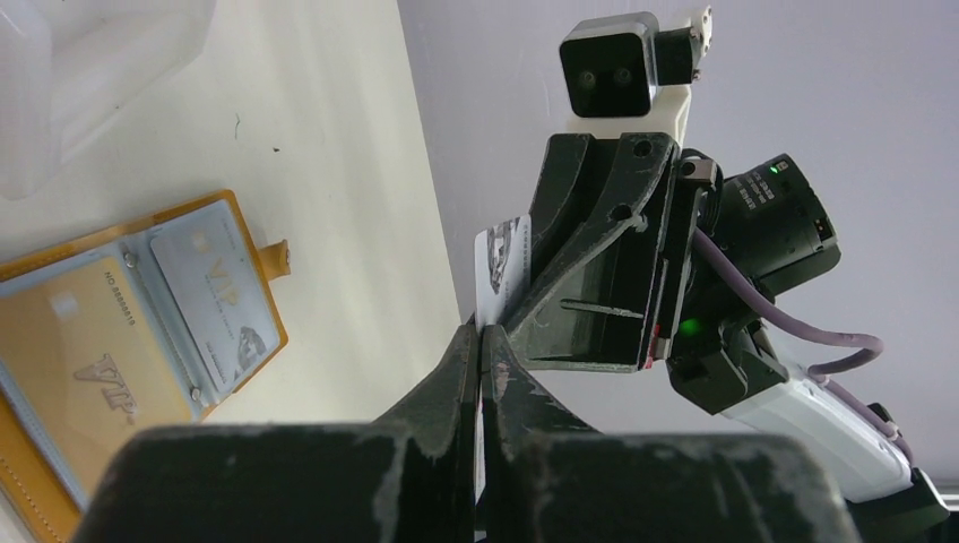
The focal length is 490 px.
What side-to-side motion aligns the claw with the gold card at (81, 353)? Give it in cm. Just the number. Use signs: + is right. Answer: -15.6
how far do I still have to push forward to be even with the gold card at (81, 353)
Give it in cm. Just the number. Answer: 1.6
